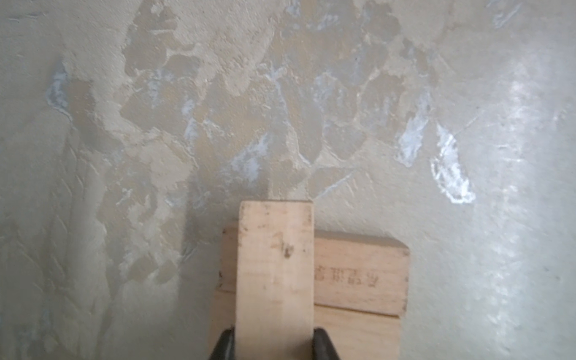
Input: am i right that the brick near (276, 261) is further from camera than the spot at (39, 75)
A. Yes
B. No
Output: B.
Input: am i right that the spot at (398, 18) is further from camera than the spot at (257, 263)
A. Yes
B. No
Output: A.
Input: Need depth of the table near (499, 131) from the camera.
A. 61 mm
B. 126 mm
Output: B.
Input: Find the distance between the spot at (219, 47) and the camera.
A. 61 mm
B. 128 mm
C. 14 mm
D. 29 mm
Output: B.
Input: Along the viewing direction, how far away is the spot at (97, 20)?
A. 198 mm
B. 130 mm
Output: B.
